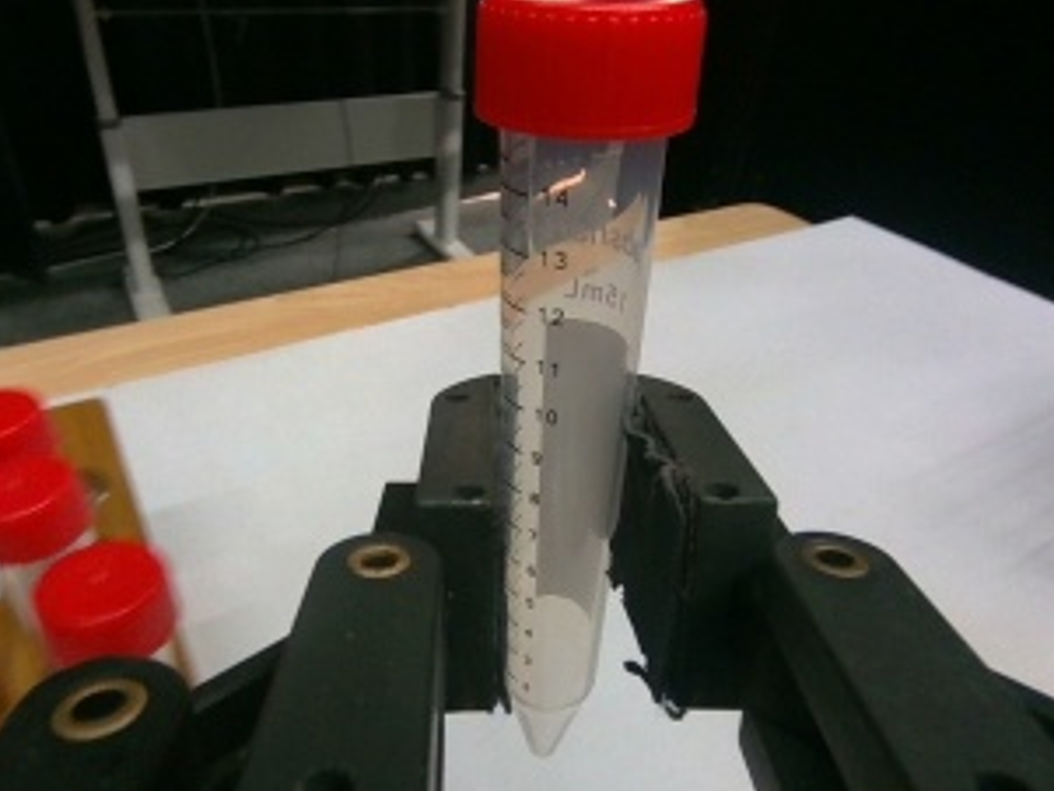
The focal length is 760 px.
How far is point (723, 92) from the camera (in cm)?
140.2
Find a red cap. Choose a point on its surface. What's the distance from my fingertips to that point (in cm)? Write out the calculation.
Where the fingertips would meet: at (555, 468), depth ≈ 11.4 cm
Red cap: at (586, 61), depth ≈ 6.3 cm
Ahead = object depth - fingertip depth = 6.3 - 11.4 = -5.1 cm
Right of the fingertips ≈ -0.2 cm
Down from the fingertips ≈ -3.7 cm
Distance = sqrt(ahead^2 + right^2 + down^2) = sqrt((-5.1)^2 + (-0.2)^2 + (-3.7)^2) = 6.3 cm
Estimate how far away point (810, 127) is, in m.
1.264
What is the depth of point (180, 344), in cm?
45.7
